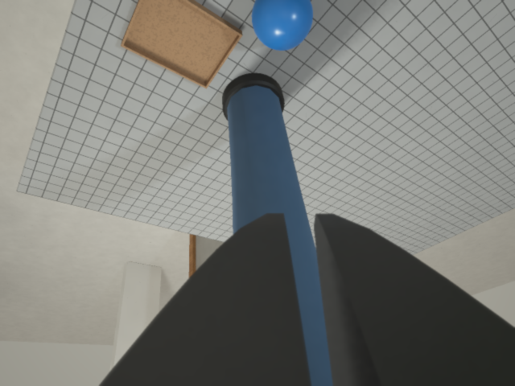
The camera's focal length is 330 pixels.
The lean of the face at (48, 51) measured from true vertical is 90 degrees.
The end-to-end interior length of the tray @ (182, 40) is 10.9 centimetres.
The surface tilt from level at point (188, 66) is 0 degrees.
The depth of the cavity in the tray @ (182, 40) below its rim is 0.8 centimetres.
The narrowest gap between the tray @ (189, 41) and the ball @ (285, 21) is 2.3 centimetres.
